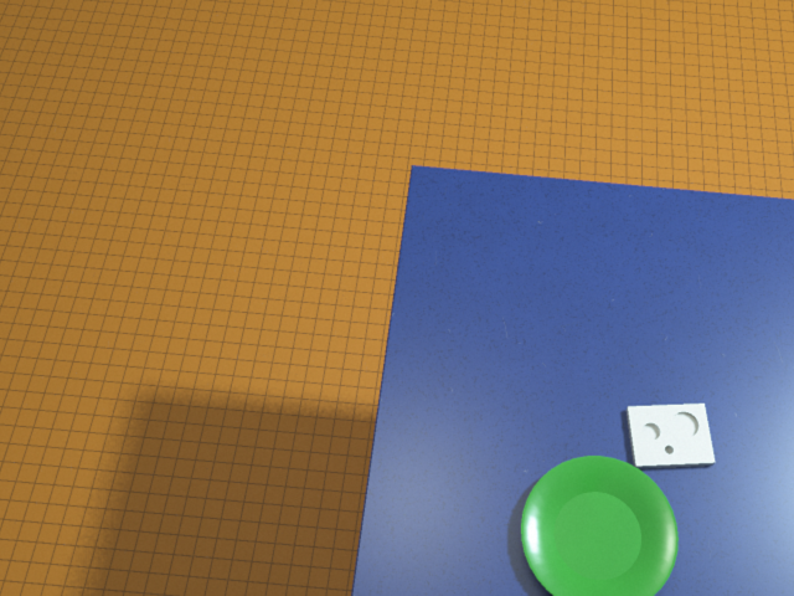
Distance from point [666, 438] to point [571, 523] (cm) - 14.5 cm
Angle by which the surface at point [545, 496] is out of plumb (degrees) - 69 deg
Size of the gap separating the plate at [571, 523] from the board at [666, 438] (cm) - 0.9 cm
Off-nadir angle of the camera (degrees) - 28 deg
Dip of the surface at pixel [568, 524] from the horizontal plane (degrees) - 0 deg
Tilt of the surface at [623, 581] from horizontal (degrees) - 24 deg
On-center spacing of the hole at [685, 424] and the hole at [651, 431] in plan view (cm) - 4.0 cm
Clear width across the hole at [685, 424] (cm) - 3.1 cm
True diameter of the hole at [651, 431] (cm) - 2.0 cm
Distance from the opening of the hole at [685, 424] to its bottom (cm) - 0.6 cm
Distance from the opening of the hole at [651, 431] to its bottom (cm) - 0.7 cm
